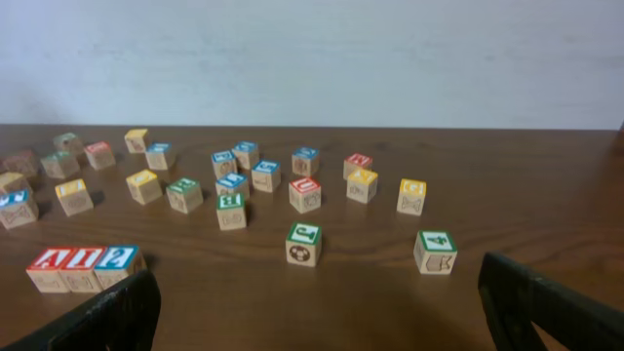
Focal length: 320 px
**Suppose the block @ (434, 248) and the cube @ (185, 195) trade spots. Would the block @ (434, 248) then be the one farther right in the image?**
No.

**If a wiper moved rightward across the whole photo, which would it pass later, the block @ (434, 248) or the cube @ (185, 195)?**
The block.

